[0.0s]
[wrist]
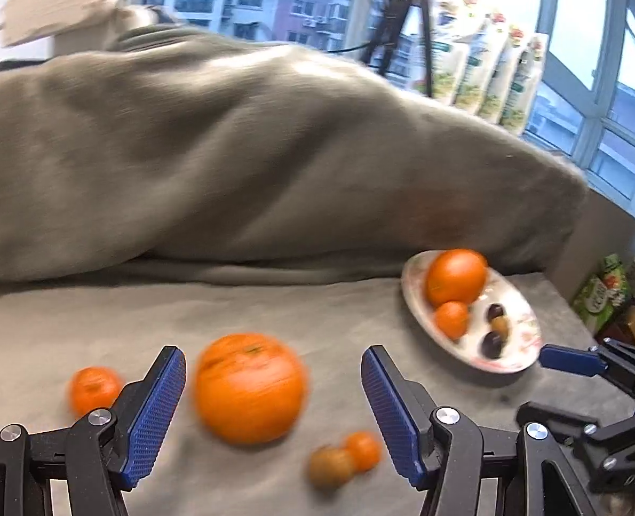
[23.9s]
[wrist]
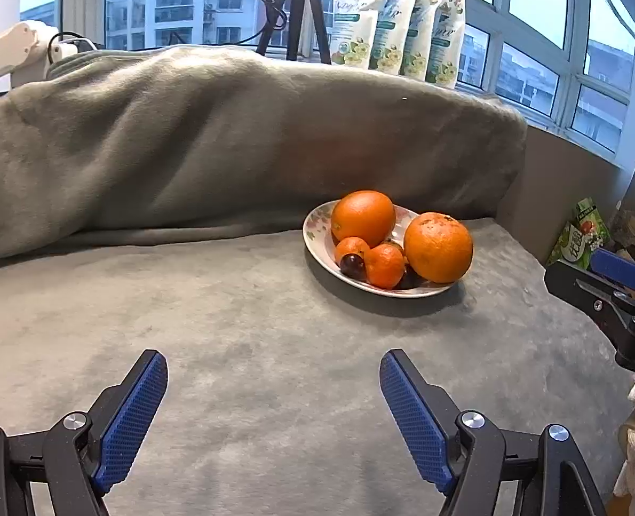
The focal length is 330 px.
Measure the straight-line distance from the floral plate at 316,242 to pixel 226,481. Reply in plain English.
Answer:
The actual distance between the floral plate at 316,242 and pixel 226,481 is close to 24.3 cm.
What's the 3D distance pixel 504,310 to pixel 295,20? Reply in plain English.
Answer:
From pixel 504,310 to pixel 295,20 it is 47.8 cm.
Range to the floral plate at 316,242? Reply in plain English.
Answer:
The photo places the floral plate at 316,242 at a depth of 34.3 cm.
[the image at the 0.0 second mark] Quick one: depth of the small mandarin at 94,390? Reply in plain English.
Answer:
The distance between the lens and the small mandarin at 94,390 is 15.4 cm.
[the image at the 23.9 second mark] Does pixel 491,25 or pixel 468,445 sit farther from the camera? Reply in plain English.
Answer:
When pixel 491,25 and pixel 468,445 are compared by camera distance, the farther is pixel 491,25.
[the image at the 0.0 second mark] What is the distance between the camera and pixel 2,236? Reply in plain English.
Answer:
In camera coordinates, pixel 2,236 has a depth of 17.5 cm.
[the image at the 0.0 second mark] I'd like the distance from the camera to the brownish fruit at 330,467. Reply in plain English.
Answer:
The depth of the brownish fruit at 330,467 is 16.9 cm.
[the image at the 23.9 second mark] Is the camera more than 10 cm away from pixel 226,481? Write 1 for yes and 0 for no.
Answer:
1
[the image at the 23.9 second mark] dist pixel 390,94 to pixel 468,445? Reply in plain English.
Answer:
Pixel 390,94 and pixel 468,445 sit about 36.8 cm from each other.
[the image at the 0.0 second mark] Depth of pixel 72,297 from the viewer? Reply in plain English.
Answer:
Pixel 72,297 appears at a camera distance of 22.8 cm.
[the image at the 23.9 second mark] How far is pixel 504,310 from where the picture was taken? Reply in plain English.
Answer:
From where the picture was taken, pixel 504,310 is about 33.3 cm away.
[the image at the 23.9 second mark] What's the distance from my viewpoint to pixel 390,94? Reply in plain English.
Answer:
Along the camera's viewing axis, pixel 390,94 is 34.4 cm out.
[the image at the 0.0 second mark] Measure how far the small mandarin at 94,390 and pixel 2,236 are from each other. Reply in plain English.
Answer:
A straight line from the small mandarin at 94,390 to pixel 2,236 would be 16.1 cm long.
